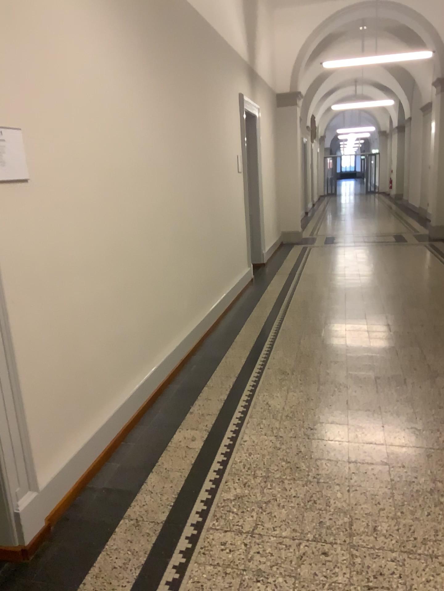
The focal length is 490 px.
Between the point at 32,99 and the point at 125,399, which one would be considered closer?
the point at 32,99

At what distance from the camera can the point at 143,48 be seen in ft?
11.0

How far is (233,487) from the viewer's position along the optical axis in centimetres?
241

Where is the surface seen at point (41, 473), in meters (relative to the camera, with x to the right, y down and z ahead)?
(-0.82, 0.84, 2.23)

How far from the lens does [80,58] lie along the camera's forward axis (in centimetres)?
255

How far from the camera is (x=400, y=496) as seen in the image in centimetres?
227

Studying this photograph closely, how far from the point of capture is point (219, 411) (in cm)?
320

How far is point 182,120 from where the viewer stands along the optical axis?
4.22 m

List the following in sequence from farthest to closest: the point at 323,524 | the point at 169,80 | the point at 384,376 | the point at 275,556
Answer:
the point at 169,80 > the point at 384,376 > the point at 323,524 > the point at 275,556

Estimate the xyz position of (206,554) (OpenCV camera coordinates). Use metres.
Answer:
(-0.06, 1.08, 1.99)

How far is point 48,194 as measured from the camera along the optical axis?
7.43 ft

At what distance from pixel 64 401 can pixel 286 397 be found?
1553 mm

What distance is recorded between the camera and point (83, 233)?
8.43ft

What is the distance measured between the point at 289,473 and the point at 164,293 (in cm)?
174

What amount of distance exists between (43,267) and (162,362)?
1.59 meters

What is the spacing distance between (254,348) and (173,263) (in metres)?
1.05

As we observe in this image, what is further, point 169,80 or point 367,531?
point 169,80

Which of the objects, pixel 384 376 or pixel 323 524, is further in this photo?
pixel 384 376

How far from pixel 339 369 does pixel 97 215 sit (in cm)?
217

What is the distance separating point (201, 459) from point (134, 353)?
89cm

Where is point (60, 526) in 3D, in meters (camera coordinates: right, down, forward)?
(-0.73, 1.07, 2.21)

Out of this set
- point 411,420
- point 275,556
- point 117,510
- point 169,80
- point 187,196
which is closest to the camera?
point 275,556

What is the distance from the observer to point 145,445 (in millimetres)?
2809
